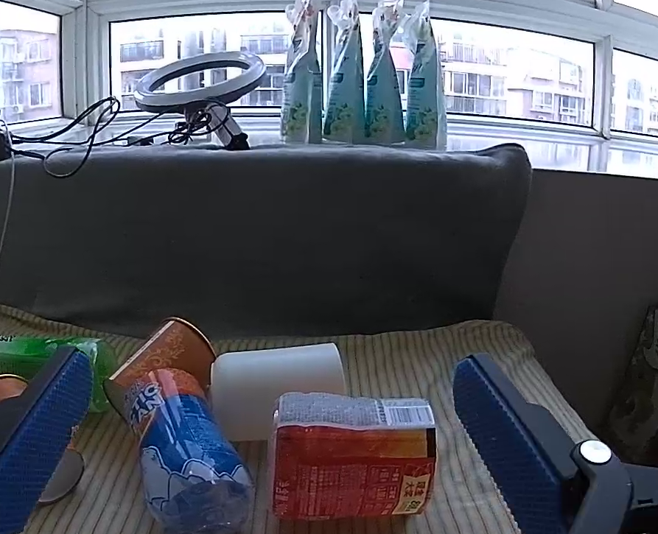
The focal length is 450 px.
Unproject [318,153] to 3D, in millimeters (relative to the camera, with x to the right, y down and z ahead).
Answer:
(-10, -121, 478)

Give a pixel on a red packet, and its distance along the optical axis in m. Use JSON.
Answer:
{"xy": [351, 457], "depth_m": 0.234}

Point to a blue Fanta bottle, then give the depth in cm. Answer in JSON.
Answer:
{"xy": [185, 459], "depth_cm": 22.8}

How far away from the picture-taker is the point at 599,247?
52.6 cm

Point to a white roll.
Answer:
(276, 389)

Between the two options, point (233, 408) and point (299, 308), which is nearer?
point (233, 408)

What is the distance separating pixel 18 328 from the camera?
45.2 cm

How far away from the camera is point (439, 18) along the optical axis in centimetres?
111.3

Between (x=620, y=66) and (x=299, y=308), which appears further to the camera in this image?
(x=620, y=66)

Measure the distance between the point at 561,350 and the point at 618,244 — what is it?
6.55 inches

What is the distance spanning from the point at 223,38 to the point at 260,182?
87.2cm

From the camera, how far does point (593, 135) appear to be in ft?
4.07

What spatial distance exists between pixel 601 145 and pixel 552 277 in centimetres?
98.2

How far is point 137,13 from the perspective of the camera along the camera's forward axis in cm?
103.2

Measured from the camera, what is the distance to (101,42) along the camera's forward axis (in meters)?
1.05

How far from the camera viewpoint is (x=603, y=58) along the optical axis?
3.735ft

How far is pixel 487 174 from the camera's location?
48.4 centimetres

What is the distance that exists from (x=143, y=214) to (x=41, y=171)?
13.9 cm

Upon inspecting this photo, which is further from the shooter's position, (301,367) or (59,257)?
(59,257)

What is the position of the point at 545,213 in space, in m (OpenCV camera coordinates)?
(0.264, -0.059, 0.504)
